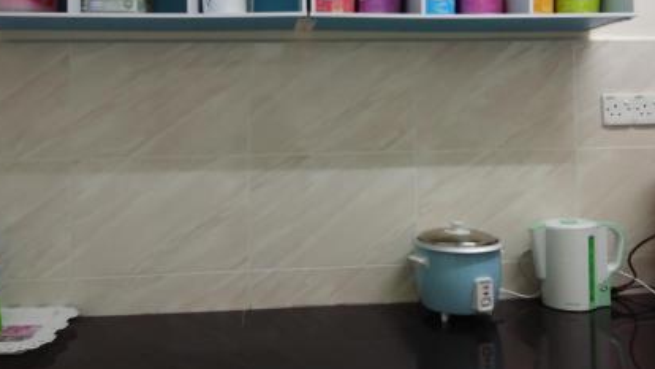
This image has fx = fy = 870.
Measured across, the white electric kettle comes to 0.22 m.
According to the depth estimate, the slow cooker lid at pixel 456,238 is 2.13 m from the camera.
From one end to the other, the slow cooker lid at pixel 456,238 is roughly 0.20 m.
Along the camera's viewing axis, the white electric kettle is 2.20 m out.
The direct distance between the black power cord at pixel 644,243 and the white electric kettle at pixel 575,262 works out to 0.28 m.
